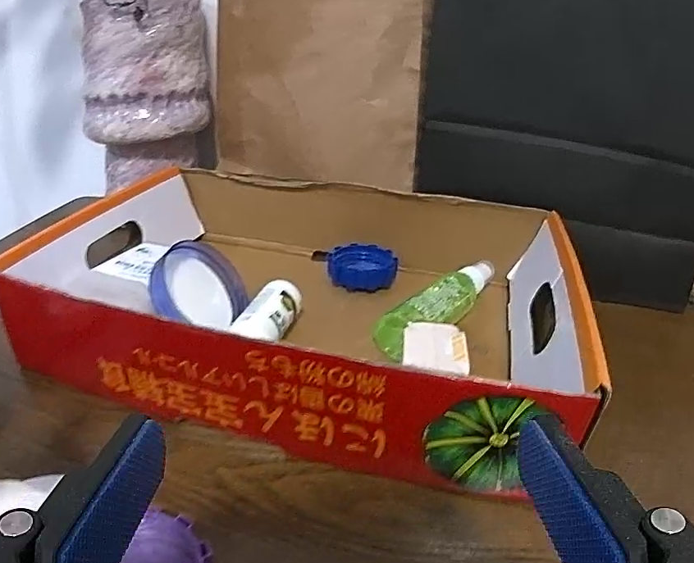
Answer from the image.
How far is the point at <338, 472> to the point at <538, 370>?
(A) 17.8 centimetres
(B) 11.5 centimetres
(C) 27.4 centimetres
B
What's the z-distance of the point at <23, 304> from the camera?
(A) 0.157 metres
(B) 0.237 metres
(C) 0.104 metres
B
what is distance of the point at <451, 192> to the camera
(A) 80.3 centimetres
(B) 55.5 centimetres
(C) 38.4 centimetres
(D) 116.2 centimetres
C
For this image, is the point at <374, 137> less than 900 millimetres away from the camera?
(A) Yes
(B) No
A
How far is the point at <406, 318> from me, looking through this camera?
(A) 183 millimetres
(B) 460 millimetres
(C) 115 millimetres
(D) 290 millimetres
D
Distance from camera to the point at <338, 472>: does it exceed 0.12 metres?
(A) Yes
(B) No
A
